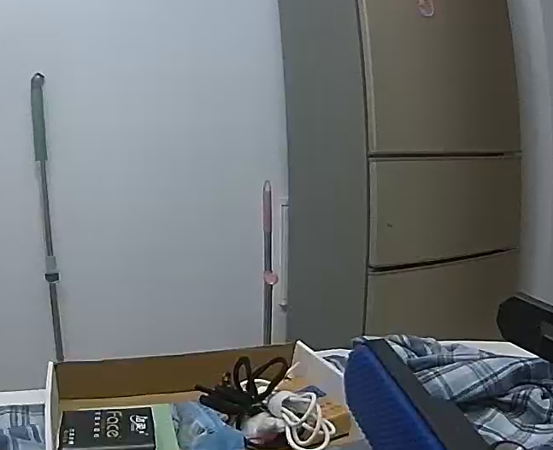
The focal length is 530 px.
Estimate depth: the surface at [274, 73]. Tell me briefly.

It's about 158 centimetres away.

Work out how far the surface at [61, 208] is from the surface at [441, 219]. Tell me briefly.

roughly 100 centimetres

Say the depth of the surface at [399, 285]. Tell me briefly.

Close to 123 centimetres.

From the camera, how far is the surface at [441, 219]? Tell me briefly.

Estimated at 125 centimetres.

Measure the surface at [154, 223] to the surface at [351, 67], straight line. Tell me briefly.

They're about 70 centimetres apart.

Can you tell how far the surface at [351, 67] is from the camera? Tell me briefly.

That's 120 centimetres.

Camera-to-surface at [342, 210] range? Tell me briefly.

Around 131 centimetres.

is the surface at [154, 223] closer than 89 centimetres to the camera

No

